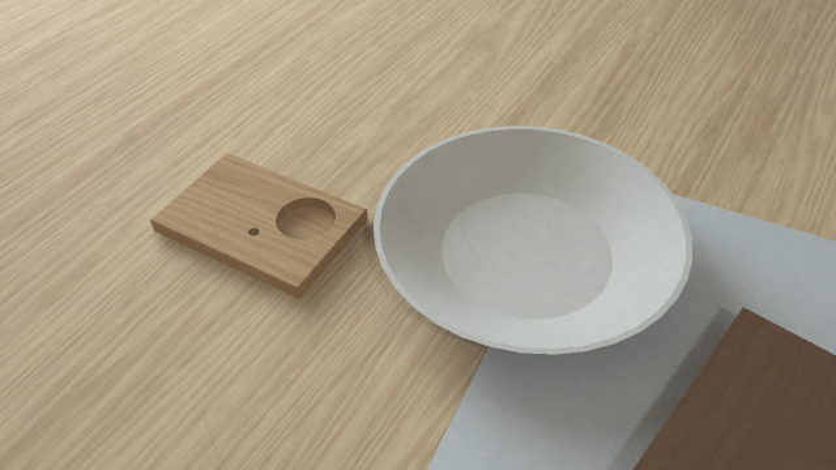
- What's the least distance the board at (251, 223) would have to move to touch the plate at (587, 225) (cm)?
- 2.1 cm
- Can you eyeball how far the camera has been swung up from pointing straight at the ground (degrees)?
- 44 deg
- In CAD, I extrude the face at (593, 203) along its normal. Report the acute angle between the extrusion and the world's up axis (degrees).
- 27 deg
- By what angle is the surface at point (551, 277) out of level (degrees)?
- 0 deg
